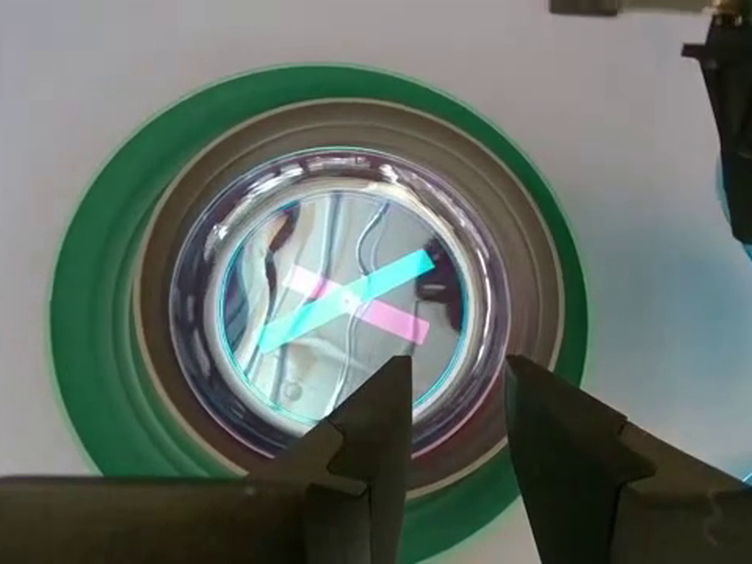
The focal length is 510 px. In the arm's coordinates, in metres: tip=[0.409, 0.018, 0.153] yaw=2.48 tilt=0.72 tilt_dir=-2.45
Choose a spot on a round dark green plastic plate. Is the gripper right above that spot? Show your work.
Round dark green plastic plate: at (138, 444)
Going straight down, the gripper lands at: (371, 429)
Error right in the picture ~ -0.099 m
Error up in the picture ~ -0.010 m
Picture right, in the arm's axes = (cos(yaw), sin(yaw)) = (cos(2.48), sin(2.48)) = (-0.789, 0.614)
Picture up, in the arm's axes = (-sin(yaw), cos(yaw)) = (-0.614, -0.789)
Move = error right * picture right + error up * picture up = -0.099 * (-0.789, 0.614) + (-0.010) * (-0.614, -0.789) = (0.084, -0.053) m
Target = tip + move = (0.409, 0.018) + (0.084, -0.053) = (0.493, -0.035) m
Length of the move = sqrt(0.084**2 + (-0.053)**2) = 0.099 m
Lined up (within 0.02 m)? 0.099 >= 0.02, so no
